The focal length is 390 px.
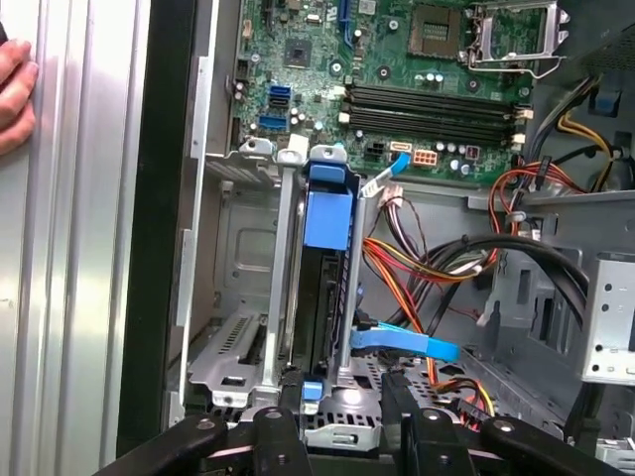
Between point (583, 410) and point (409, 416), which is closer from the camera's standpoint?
point (409, 416)

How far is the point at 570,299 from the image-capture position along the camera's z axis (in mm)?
228

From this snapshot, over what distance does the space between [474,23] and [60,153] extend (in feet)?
1.210

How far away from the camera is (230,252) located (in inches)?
13.54

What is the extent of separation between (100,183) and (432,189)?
0.289 meters

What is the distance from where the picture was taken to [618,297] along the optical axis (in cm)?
19.0

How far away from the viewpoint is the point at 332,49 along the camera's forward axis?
322mm

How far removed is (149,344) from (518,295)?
258 millimetres

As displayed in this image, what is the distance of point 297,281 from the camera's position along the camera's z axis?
19.8 cm

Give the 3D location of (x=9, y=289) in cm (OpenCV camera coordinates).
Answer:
(-27.2, 4.1, 34.2)

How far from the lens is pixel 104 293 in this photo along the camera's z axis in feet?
1.135

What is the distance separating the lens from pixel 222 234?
0.343 metres

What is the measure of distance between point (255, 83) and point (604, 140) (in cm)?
26.7

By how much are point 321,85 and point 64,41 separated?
224 mm

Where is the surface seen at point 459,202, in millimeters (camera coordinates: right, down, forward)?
(125, -35, 344)

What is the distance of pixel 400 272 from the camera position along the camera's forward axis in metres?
0.297

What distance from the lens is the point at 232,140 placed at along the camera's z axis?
32.4cm

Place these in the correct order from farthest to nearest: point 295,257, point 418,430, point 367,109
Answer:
point 367,109
point 295,257
point 418,430

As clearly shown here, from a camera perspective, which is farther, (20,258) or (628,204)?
(20,258)

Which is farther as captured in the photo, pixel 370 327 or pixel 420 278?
pixel 420 278

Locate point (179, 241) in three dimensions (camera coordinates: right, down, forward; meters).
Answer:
(-0.062, -0.001, 0.175)

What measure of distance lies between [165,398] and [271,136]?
0.713ft

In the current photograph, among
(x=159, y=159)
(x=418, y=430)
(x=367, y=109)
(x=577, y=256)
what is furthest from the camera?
(x=367, y=109)
